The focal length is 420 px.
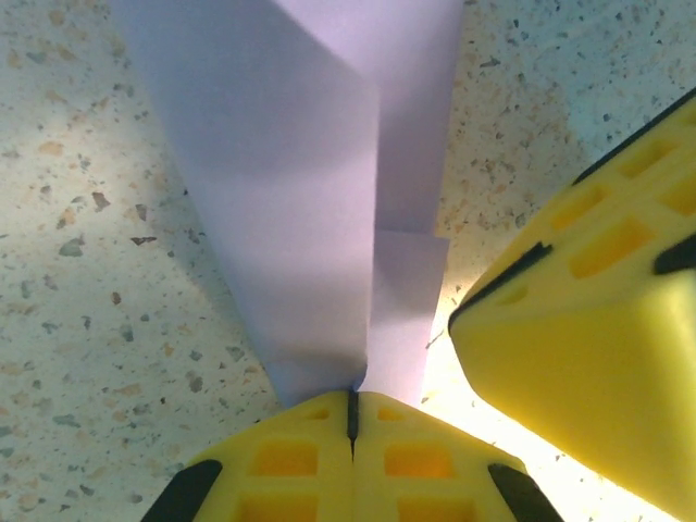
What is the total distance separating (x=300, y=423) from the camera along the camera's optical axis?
7.5 centimetres

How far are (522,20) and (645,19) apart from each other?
0.131 ft

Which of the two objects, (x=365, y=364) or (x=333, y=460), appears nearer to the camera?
(x=333, y=460)

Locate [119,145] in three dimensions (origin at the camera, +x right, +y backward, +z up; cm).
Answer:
(-4.2, -7.7, 2.1)

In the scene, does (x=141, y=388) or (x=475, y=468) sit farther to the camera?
(x=141, y=388)

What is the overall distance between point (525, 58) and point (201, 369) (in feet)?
0.339

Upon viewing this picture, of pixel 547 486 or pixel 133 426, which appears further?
pixel 547 486

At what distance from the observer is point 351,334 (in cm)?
9.2

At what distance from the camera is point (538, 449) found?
4.55 inches

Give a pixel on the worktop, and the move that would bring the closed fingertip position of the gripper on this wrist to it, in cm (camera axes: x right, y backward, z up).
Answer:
(87, 271), offset (-5.0, 1.5, 3.2)

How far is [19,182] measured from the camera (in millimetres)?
73

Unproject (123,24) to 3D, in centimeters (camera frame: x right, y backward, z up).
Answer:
(-4.0, -7.5, 4.2)

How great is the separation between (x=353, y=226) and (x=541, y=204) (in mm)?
52

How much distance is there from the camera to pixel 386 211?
9.2 cm

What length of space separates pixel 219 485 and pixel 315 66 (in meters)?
0.074

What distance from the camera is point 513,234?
0.348 ft

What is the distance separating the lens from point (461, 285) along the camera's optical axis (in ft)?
0.337

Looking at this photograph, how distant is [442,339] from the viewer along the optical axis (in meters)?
0.102
